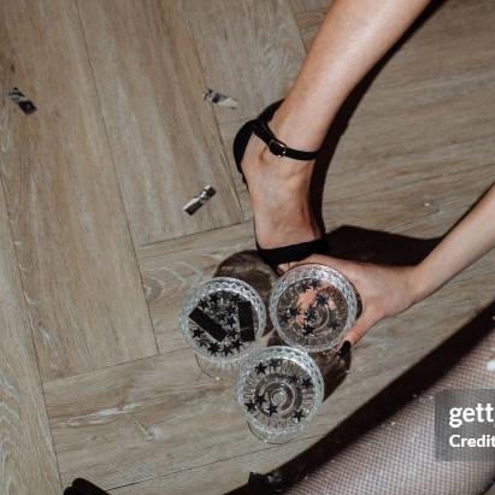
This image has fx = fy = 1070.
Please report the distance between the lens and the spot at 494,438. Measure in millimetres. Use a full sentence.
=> In this image, the depth of the spot at 494,438 is roughly 992 millimeters.
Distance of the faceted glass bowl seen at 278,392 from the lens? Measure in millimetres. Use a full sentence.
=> The faceted glass bowl seen at 278,392 sits 1173 millimeters from the camera.
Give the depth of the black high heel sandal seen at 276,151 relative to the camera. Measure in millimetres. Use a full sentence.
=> The black high heel sandal seen at 276,151 has a depth from the camera of 1102 millimeters.
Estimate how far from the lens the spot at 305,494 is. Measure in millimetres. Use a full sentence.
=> The spot at 305,494 appears at a camera distance of 1030 millimeters.
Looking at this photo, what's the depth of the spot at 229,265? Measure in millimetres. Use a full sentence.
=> The range from the camera to the spot at 229,265 is 1210 millimeters.
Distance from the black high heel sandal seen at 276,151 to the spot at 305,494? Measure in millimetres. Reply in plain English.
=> Straight-line distance, the spot at 305,494 to the black high heel sandal seen at 276,151: 349 millimeters.
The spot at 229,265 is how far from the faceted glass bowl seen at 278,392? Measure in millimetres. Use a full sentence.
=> Going straight from the faceted glass bowl seen at 278,392 to the spot at 229,265 covers 156 millimeters.
